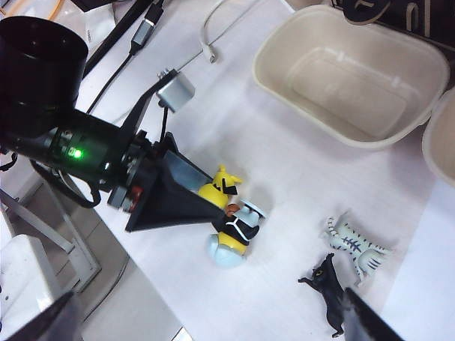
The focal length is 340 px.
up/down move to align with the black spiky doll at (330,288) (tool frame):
159 mm down
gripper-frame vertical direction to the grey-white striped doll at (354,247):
down
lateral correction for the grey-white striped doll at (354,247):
right
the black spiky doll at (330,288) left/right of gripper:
right
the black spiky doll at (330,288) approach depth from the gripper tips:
126 mm
